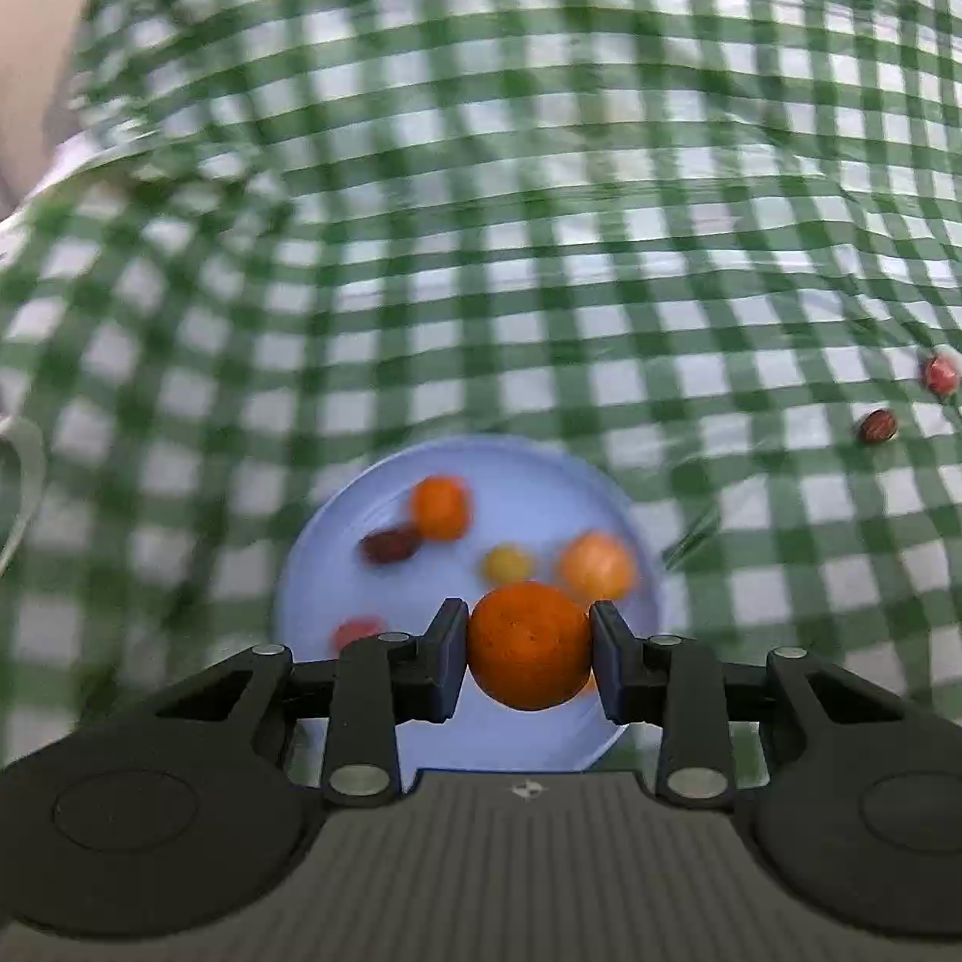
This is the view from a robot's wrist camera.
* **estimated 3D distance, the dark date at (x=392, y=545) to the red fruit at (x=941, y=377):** 413 millimeters
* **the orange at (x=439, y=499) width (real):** 32 millimeters
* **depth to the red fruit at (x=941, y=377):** 359 millimeters
